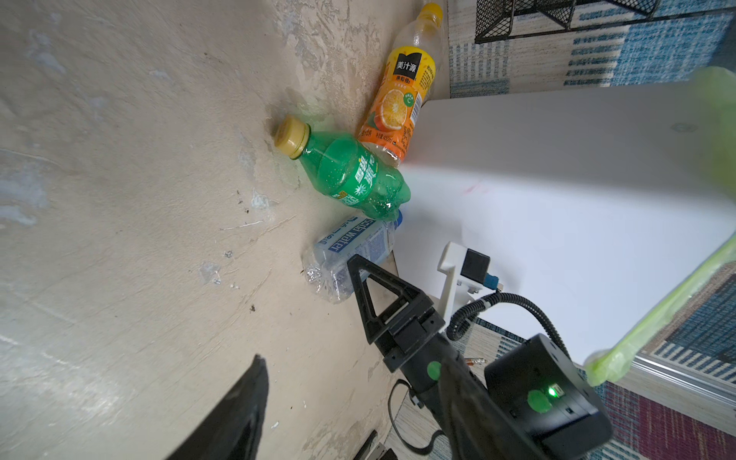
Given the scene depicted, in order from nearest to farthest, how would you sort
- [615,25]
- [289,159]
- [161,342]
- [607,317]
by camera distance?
[161,342] → [289,159] → [607,317] → [615,25]

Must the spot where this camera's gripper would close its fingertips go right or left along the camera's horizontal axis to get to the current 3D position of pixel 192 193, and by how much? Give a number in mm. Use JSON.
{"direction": "left", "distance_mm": 119}

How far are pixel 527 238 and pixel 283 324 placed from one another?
0.282m

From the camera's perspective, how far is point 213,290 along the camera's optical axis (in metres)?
0.219

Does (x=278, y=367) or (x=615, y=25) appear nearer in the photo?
(x=278, y=367)

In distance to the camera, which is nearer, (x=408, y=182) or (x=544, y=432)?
(x=544, y=432)

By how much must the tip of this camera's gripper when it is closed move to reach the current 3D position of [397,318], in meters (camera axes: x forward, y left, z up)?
(0.134, -0.039, -0.028)

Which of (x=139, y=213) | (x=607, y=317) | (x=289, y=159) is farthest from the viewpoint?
(x=607, y=317)

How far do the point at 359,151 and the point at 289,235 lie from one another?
4.28 inches

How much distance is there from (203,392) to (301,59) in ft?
0.978

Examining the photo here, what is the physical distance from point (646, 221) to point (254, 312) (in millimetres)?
344

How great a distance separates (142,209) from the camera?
16.9 cm

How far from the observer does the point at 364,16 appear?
0.957 ft

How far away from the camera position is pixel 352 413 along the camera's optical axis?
49.0 cm

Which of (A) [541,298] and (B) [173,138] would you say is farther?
(A) [541,298]

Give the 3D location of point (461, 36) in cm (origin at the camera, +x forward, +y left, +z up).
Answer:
(47.9, -20.2, 32.5)

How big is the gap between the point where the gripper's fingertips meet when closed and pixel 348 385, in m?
0.413

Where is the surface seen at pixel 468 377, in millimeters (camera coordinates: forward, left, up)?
(80, -36, -45)

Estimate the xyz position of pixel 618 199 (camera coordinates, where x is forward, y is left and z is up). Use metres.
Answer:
(0.207, -0.214, 0.018)

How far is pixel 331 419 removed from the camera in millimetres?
428

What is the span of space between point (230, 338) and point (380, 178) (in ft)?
0.668

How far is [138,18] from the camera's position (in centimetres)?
14.9

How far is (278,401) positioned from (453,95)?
60.5 centimetres

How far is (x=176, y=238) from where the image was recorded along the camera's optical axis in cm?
18.9

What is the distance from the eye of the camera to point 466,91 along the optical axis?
538mm

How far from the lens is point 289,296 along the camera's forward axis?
0.954 feet

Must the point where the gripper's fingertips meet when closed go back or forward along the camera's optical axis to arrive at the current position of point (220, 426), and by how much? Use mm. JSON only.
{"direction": "back", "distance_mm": 30}
